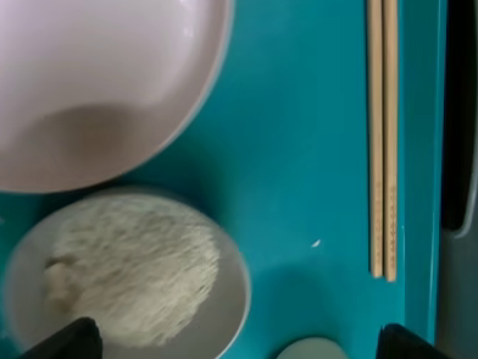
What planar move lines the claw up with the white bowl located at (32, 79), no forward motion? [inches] left by 4.0, up by 1.6
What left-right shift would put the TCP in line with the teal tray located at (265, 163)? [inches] right by 0.6
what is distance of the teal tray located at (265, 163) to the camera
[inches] 9.1
